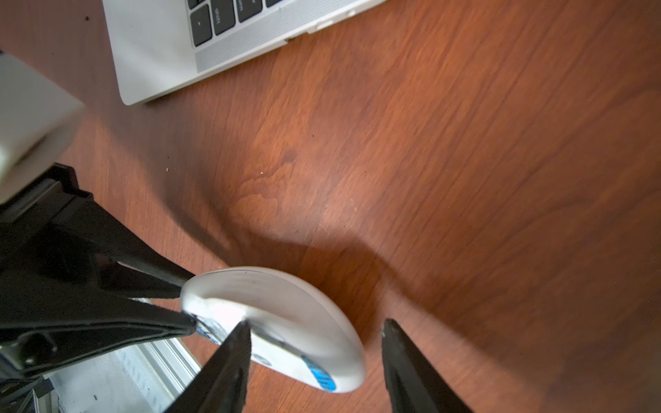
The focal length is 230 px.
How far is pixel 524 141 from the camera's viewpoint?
0.083m

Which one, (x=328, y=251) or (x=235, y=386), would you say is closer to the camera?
(x=235, y=386)

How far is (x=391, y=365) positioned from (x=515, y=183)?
7.9cm

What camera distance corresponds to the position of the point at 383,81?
3.99 inches

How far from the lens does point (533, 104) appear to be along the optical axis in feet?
0.265

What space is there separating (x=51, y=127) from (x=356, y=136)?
10.9cm

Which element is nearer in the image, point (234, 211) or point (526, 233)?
point (526, 233)

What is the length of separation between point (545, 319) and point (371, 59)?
0.393 ft

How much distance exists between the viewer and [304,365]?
0.104m

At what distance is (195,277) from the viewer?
0.428 ft

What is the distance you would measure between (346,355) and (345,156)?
8.5 centimetres

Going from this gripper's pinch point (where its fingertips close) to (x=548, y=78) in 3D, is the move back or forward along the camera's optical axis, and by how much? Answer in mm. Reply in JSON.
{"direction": "back", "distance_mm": 17}

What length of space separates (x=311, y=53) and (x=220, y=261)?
0.469 feet

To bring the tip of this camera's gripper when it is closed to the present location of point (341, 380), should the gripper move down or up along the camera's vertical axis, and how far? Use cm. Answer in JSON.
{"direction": "down", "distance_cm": 2.3}

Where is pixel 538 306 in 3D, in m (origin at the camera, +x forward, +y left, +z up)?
(0.089, -0.084, -0.037)

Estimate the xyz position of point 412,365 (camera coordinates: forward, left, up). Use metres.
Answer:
(0.069, -0.027, -0.045)

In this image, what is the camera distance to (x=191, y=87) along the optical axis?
0.158 m

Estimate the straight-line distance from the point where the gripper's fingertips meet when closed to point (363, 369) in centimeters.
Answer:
3.1

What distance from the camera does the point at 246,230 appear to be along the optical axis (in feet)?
0.510

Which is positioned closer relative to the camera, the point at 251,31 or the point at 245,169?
the point at 251,31

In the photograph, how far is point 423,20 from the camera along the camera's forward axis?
91 mm

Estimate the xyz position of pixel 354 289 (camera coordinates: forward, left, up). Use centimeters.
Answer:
(12.5, -1.8, -4.3)

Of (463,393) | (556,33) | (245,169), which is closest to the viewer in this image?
(556,33)

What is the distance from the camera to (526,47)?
0.079 meters

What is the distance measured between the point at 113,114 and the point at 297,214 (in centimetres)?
20.9

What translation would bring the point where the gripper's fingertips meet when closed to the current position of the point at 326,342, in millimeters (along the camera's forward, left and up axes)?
(6, -2, -6)

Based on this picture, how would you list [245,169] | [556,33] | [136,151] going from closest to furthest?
[556,33] → [245,169] → [136,151]
